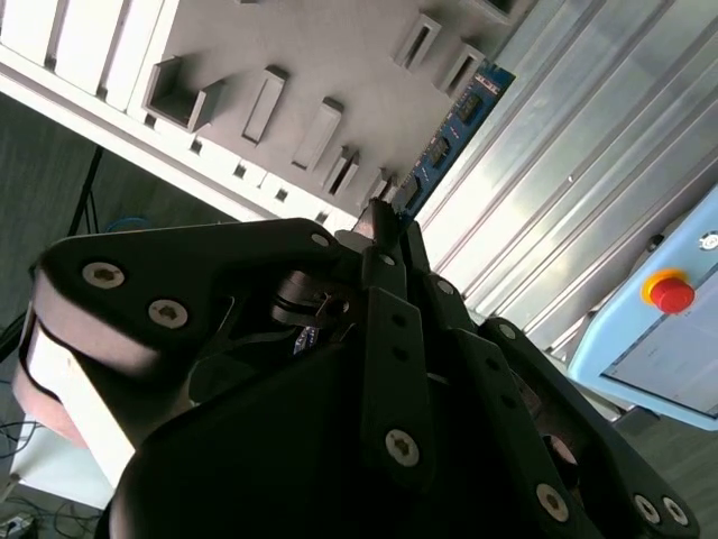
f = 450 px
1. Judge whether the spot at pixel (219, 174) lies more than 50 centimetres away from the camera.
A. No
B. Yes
A. No
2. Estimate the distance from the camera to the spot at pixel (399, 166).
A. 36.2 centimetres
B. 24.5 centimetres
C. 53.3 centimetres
A. 36.2 centimetres
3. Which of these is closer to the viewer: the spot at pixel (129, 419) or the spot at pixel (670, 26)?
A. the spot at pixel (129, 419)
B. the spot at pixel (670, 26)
A. the spot at pixel (129, 419)
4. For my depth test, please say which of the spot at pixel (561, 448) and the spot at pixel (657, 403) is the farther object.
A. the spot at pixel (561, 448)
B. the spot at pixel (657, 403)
B. the spot at pixel (657, 403)
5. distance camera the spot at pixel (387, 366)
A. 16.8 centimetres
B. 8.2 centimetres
B. 8.2 centimetres
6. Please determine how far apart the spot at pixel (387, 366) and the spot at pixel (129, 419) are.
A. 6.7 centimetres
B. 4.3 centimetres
B. 4.3 centimetres
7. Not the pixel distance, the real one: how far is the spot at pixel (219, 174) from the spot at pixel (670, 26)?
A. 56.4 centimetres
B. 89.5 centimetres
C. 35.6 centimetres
C. 35.6 centimetres
